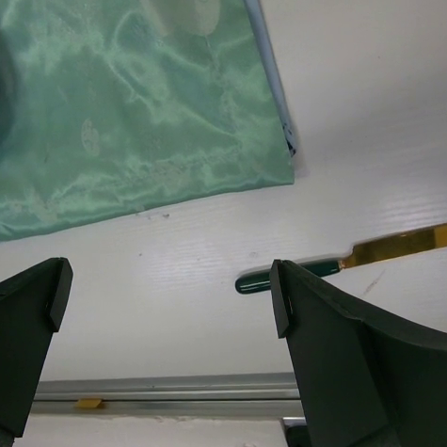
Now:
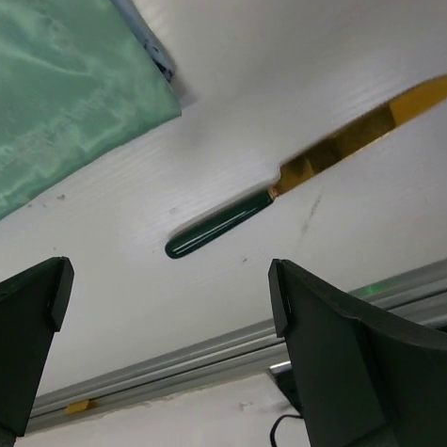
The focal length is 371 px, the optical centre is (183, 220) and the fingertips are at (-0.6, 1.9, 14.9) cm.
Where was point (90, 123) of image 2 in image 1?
[219, 168]
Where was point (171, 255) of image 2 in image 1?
[238, 290]
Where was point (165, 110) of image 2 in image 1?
[281, 176]
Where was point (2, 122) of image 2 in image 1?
[150, 147]
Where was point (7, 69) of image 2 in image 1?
[170, 113]
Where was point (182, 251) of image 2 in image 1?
[247, 289]
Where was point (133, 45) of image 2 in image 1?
[275, 124]
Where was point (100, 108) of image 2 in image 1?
[231, 160]
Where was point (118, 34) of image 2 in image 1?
[267, 113]
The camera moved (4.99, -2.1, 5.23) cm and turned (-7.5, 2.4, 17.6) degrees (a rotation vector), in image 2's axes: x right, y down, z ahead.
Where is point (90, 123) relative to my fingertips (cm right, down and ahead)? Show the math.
In image 1: (219, 168)
Lens distortion: small
Corrected for the turn = (219, 168) rotated by (7.5, -2.4, -17.6) degrees = (179, 112)
Shift in x = 179 - 90 = 89 px
Pixels from centre = 179 - 183 = -4 px
Depth = (focal length · move right - pixels from centre · move ahead) / shift = (371 · 4.99 - (-4) · 5.23) / 89 = (1851.29 - (-20.92)) / 89 = 1872.21 / 89 = 21.0 cm
Right of the camera = (x - centre x) · depth / focal length = (90 - 183) · 21.0 / 371 = -5.3 cm
Down from the camera = (y - centre y) · depth / focal length = (123 - 220) · 21.0 / 371 = -5.5 cm
From the fingertips = (right, down, depth) - fingertips = (-5.3, -5.5, 21.0) - (-0.6, 1.9, 14.9) = (-4.7, -7.4, 6.1) cm
Is that point where the fingertips would close? no
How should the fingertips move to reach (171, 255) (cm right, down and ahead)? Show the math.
In image 1: (238, 290)
Lens distortion: small
Corrected for the turn = (238, 290) rotated by (7.5, -2.4, -17.6) degrees = (233, 224)
Shift in x = 233 - 171 = 62 px
Pixels from centre = 233 - 183 = 50 px
Depth = (focal length · move right - pixels from centre · move ahead) / shift = (371 · 4.99 - 50 · 5.23) / 62 = (1851.29 - 261.5) / 62 = 1589.79 / 62 = 25.6 cm
Right of the camera = (x - centre x) · depth / focal length = (171 - 183) · 25.6 / 371 = -0.8 cm
Down from the camera = (y - centre y) · depth / focal length = (255 - 220) · 25.6 / 371 = 2.4 cm
From the fingertips = (right, down, depth) - fingertips = (-0.8, 2.4, 25.6) - (-0.6, 1.9, 14.9) = (-0.2, 0.5, 10.7) cm
Is that point where the fingertips would close? no
